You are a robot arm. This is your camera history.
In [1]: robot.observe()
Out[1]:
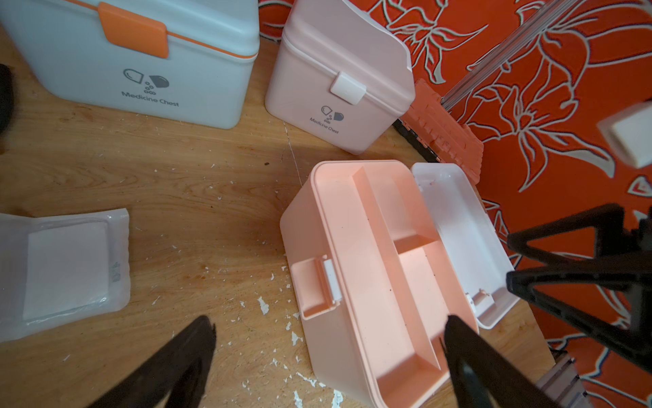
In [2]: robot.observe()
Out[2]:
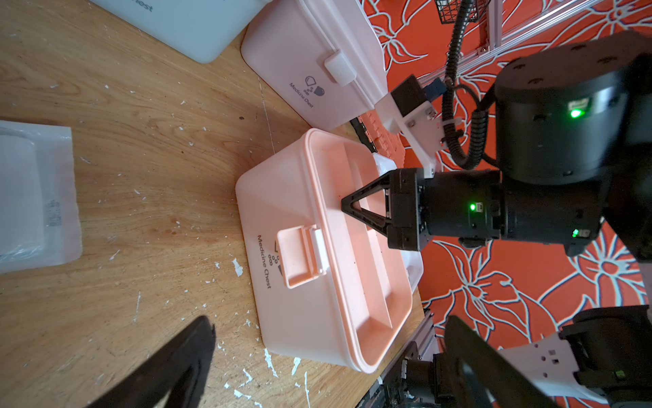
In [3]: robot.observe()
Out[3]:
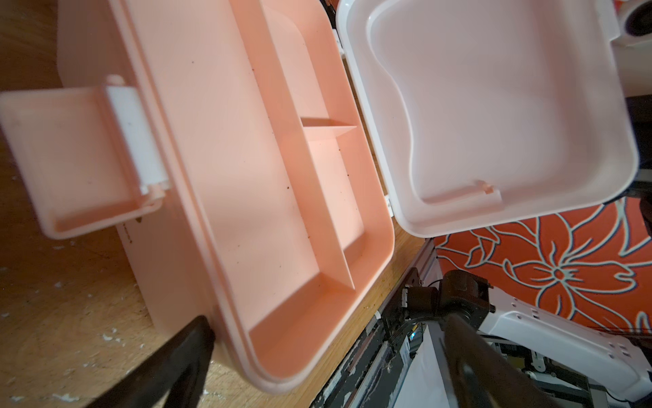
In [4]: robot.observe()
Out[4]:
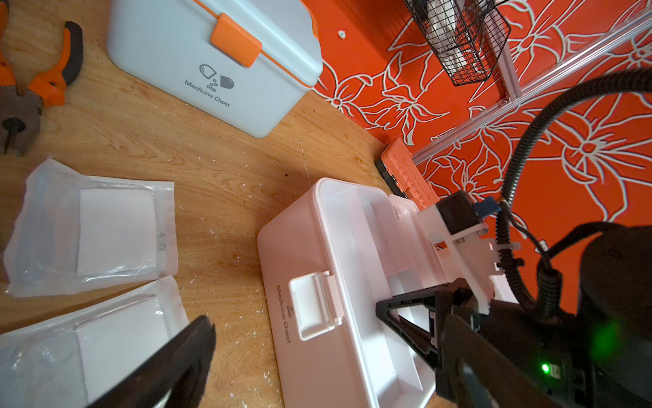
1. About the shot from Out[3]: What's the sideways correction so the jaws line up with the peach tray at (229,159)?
5.5 centimeters left.
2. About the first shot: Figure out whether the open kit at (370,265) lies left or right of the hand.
Right.
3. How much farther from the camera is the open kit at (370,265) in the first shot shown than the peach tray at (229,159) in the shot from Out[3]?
12.4 centimeters.
